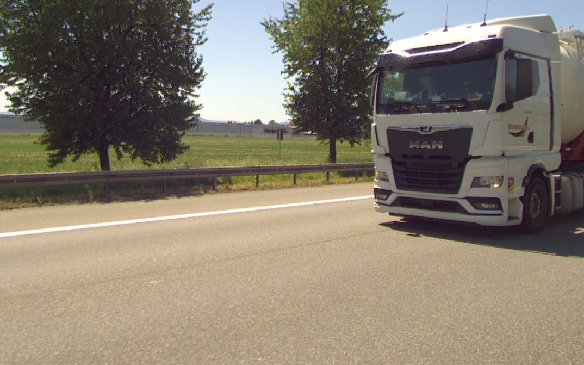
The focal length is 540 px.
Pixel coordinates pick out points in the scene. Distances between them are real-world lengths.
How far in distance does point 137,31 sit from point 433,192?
1306cm

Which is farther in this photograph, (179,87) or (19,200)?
(179,87)

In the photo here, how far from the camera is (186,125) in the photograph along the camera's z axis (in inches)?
869

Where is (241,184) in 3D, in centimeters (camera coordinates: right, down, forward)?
(-181, 7, 1895)

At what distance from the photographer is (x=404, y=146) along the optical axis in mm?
10392

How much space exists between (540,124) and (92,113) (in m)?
13.9

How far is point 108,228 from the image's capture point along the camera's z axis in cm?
901

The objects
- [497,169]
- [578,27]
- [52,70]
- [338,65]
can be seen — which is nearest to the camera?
[497,169]

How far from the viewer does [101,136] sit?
18371 mm

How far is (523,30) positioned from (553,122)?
105 inches

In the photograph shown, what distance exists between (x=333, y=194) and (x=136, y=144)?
29.0ft

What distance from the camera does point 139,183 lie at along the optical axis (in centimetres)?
1735

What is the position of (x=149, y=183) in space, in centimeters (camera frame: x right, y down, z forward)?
(-470, 4, 1736)

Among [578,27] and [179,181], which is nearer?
[578,27]

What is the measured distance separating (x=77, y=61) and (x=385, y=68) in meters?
11.3

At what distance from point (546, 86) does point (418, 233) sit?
135 inches

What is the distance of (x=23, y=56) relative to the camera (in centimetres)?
1745

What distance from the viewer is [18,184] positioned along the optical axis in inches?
475

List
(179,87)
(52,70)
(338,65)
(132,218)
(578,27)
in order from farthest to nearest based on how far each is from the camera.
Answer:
(338,65), (179,87), (52,70), (578,27), (132,218)

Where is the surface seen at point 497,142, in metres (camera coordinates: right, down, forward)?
(3.23, -0.64, 9.25)

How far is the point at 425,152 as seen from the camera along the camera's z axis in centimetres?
1038

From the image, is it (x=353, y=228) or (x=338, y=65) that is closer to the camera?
(x=353, y=228)

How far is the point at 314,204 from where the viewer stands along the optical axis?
13323mm
